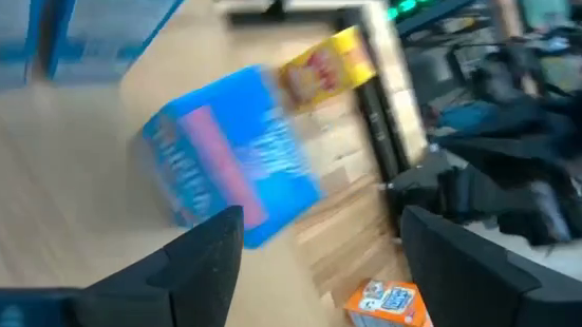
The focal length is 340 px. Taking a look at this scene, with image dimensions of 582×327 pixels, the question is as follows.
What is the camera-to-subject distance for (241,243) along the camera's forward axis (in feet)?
0.327

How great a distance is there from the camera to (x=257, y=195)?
6.80 inches

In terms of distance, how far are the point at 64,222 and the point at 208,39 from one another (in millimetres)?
173

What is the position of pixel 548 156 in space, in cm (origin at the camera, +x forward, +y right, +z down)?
(26.6, 20.5, -0.5)

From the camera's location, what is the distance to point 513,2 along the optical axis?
1320 mm

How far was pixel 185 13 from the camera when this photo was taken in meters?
0.275

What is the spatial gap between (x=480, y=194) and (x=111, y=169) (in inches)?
20.19

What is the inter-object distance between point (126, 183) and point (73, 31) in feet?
0.354

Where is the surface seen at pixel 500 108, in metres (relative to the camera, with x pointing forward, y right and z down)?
(0.298, 0.185, -0.049)

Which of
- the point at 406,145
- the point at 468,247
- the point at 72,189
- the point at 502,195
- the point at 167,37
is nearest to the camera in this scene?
the point at 468,247

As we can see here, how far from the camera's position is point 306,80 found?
48.7 centimetres

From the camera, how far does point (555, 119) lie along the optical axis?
0.284 m

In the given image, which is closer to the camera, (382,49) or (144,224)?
(144,224)

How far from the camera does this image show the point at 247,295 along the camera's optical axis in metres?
0.274

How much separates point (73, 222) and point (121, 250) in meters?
0.034

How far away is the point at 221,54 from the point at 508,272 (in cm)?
27.2

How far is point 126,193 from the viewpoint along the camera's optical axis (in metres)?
0.229

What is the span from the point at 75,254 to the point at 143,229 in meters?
0.041

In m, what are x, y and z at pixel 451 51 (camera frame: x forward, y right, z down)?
(2.313, 1.102, -0.771)

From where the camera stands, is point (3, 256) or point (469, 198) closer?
point (3, 256)

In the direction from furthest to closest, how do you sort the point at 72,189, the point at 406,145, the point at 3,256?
the point at 406,145
the point at 72,189
the point at 3,256

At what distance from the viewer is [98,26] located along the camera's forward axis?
6.05 inches
